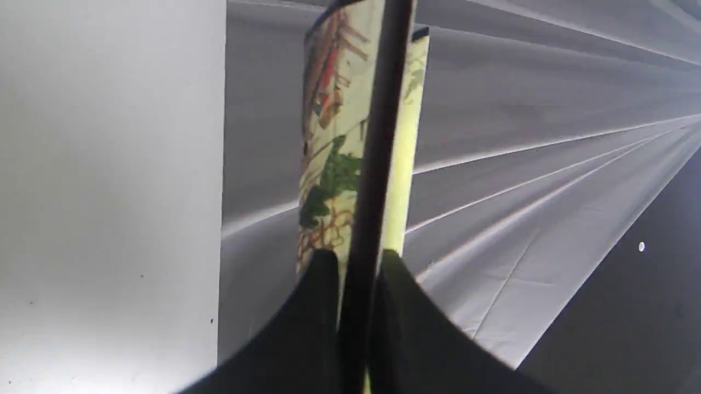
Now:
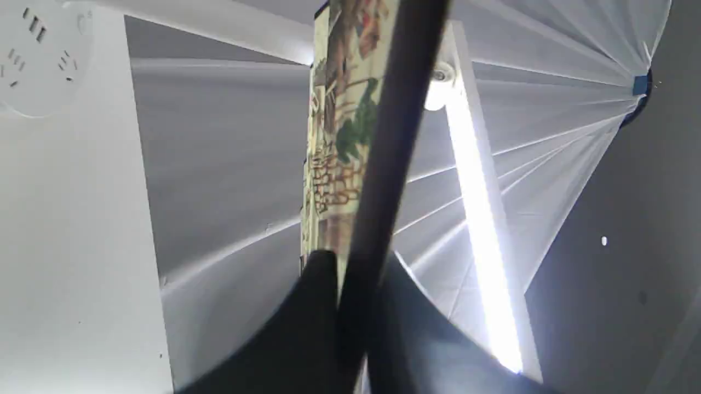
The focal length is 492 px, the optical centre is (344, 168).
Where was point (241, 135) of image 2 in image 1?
[298, 87]
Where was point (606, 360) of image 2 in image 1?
[628, 369]
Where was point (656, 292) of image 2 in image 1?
[694, 306]
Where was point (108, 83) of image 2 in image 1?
out of view
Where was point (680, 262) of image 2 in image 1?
out of view
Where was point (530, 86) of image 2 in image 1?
[630, 65]
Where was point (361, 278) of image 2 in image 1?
on the gripper
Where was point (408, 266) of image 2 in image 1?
[455, 250]
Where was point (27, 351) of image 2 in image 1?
[77, 309]
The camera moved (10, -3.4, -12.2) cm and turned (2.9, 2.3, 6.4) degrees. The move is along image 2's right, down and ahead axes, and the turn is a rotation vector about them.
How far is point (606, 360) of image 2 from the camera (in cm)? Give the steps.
In image 1: (628, 369)
Lens distortion: small
Without the rotation = (628, 369) rotated by (-2.9, -2.3, -6.4) degrees = (629, 362)
Parallax in x = 629 - 606 = 23 px
Pixels from centre = 629 - 344 = 285 px
Depth = (focal length · move right - pixels from centre · move ahead) / parallax = (492 · 10 - 285 · (-12.2)) / 23 = (4920 - (-3477)) / 23 = 8397 / 23 = 365.1 cm
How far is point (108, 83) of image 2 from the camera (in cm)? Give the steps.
In image 1: out of view, so can't triangulate
Depth by eye ≈ 50.4 cm
